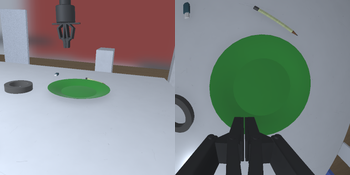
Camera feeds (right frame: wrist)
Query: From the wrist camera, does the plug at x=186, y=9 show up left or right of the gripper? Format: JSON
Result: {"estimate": "left"}
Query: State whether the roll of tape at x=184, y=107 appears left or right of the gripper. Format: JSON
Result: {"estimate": "left"}
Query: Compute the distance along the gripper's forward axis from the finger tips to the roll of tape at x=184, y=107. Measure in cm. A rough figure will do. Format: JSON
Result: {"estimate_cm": 15}
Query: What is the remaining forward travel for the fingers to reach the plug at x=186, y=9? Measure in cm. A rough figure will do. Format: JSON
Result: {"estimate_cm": 16}
